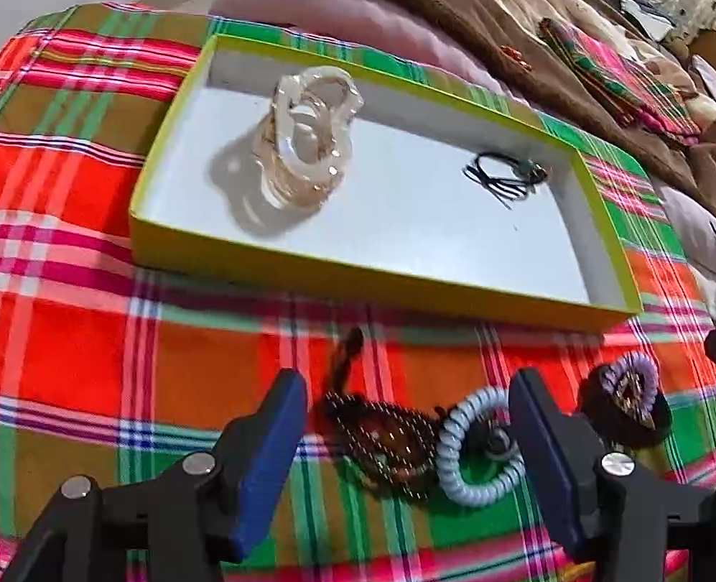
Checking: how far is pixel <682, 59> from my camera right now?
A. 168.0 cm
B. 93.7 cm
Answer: A.
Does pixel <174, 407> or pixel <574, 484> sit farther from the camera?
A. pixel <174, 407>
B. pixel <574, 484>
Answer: A.
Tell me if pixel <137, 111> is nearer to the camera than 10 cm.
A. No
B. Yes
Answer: A.
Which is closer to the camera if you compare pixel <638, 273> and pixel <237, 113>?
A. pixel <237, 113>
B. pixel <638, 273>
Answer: A.
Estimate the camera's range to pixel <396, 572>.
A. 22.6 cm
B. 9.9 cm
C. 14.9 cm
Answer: C.
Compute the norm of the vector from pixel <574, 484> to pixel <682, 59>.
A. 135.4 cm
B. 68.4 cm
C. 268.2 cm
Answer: C.
